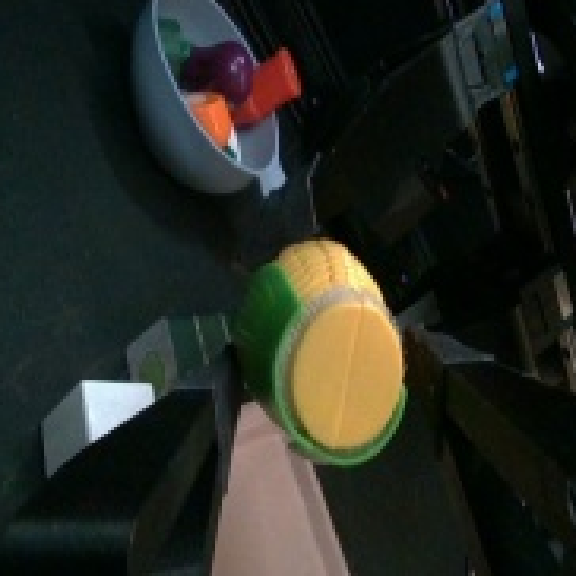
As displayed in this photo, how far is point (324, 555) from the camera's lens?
34.1cm

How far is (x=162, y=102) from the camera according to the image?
12.44 inches

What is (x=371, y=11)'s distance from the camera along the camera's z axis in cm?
67.3

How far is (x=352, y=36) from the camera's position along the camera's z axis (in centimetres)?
69.0
